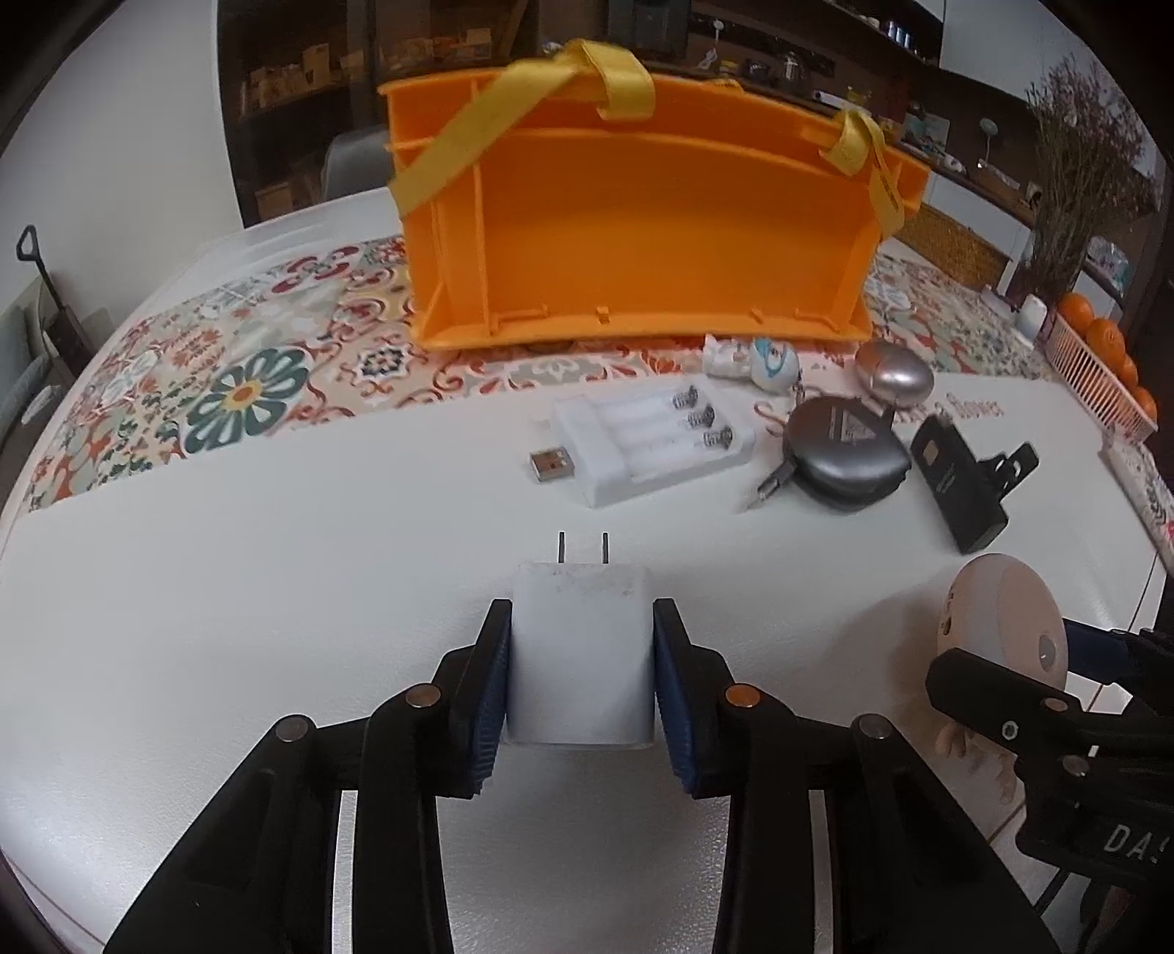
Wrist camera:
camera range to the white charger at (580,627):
107 mm
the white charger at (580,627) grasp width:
35 mm
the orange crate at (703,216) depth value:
186 mm
